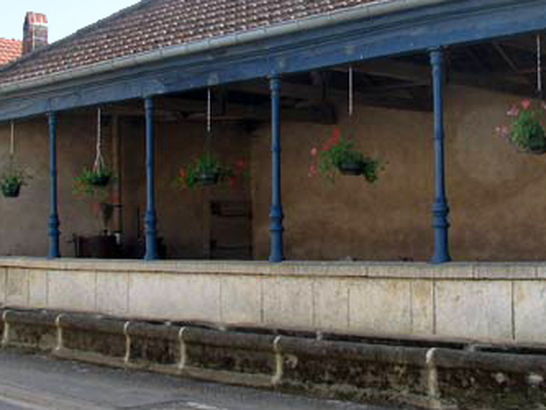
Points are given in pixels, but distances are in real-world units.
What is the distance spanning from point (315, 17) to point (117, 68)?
11.9 ft

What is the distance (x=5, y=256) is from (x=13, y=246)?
644 millimetres

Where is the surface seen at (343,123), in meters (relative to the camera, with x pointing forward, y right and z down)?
(15.16, 1.11, -1.28)

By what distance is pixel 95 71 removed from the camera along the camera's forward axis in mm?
12803

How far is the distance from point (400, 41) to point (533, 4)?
5.12 ft

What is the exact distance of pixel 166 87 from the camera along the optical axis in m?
12.3

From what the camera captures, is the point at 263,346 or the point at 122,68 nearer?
the point at 263,346

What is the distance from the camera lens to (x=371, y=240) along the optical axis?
14.8m

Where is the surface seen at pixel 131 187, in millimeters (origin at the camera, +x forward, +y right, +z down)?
(16925, -2440, -304)

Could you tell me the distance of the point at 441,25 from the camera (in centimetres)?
924

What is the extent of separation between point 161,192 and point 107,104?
3.87 m

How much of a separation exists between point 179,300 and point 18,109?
4.68 m

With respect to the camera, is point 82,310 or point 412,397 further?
point 82,310

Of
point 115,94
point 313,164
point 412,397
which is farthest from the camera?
point 313,164

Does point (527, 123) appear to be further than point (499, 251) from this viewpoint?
No

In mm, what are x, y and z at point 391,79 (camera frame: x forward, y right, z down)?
(12920, 1595, -1694)

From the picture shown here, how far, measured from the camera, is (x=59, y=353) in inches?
509

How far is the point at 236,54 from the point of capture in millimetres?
11299

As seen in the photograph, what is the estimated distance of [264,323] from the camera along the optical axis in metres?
10.7

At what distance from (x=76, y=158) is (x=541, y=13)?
9.71m

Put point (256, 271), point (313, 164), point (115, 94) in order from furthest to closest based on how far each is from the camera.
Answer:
point (313, 164), point (115, 94), point (256, 271)

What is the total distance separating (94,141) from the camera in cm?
1649

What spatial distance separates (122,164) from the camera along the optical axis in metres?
16.8
